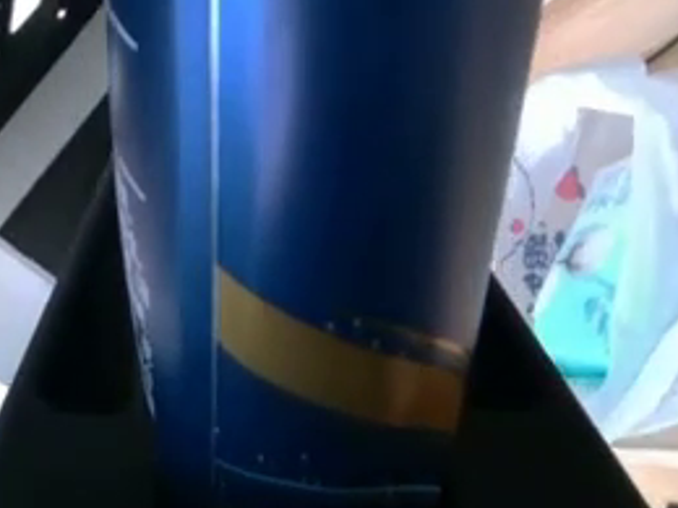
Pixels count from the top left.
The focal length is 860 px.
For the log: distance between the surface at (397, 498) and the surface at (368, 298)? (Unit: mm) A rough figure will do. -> 21mm.
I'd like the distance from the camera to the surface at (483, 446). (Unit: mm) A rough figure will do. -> 82mm.
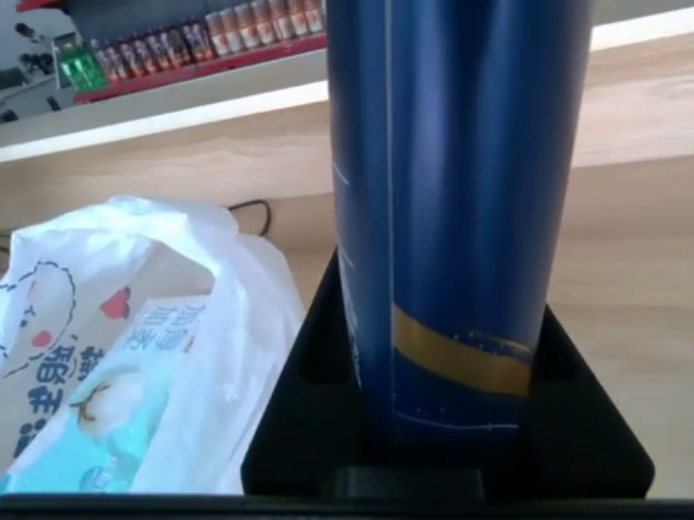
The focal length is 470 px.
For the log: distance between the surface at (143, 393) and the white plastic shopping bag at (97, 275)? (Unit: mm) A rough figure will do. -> 128mm.
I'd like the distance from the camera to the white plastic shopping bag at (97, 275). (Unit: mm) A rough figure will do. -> 402mm.
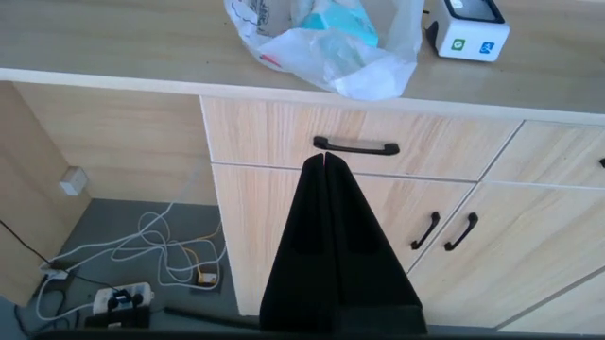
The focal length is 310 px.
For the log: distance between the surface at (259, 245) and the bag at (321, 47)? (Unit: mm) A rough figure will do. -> 479mm.
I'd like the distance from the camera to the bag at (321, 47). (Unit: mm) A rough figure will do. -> 320mm.
